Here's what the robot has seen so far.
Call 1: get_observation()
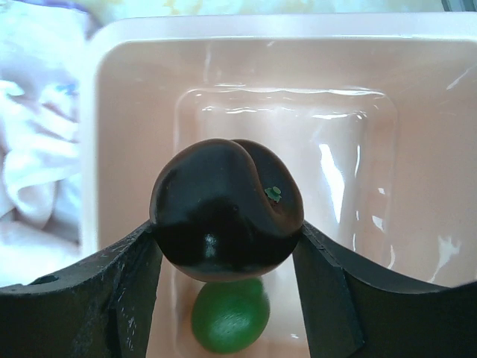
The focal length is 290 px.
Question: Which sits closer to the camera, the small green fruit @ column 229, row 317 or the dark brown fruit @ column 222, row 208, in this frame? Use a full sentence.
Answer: Measured from the camera, the closer of the small green fruit @ column 229, row 317 and the dark brown fruit @ column 222, row 208 is the dark brown fruit.

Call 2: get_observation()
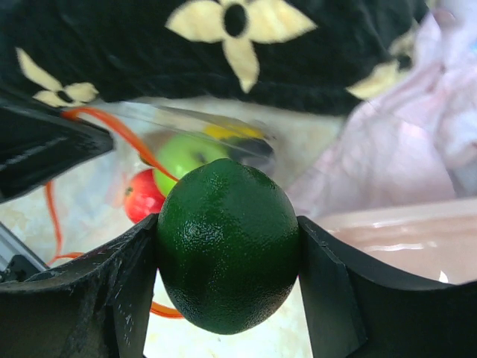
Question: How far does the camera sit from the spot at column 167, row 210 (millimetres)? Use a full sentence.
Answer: The estimated depth of the spot at column 167, row 210 from the camera is 124mm.

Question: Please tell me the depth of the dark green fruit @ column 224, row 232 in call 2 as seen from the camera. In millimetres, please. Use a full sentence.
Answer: The dark green fruit @ column 224, row 232 in call 2 is at a depth of 108mm.

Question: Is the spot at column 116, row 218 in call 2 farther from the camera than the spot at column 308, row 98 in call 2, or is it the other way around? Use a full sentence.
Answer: Between the spot at column 116, row 218 in call 2 and the spot at column 308, row 98 in call 2, the object deeper in the scene is the spot at column 116, row 218 in call 2.

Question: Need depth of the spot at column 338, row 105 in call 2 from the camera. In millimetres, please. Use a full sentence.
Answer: The distance from the camera to the spot at column 338, row 105 in call 2 comes out to 350mm.

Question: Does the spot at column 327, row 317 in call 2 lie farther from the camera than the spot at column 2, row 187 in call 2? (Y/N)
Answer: N

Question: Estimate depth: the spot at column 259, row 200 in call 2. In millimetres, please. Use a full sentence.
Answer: In camera coordinates, the spot at column 259, row 200 in call 2 has a depth of 118mm.

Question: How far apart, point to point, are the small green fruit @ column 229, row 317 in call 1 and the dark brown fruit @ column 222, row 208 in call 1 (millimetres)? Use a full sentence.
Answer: distance from the small green fruit @ column 229, row 317 in call 1 to the dark brown fruit @ column 222, row 208 in call 1 is roughly 177mm

